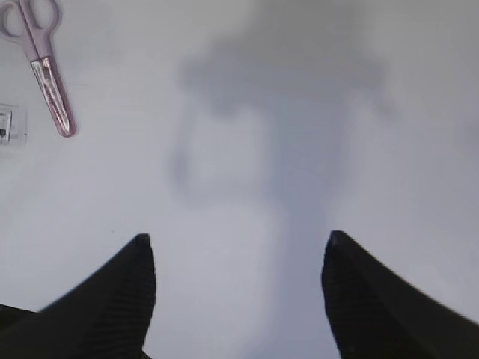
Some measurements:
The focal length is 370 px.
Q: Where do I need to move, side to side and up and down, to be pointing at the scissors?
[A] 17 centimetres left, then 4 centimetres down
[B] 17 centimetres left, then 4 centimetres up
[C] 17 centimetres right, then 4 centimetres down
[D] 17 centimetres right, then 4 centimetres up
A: [B]
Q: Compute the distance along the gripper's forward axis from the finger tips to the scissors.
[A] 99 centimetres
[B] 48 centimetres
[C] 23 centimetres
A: [C]
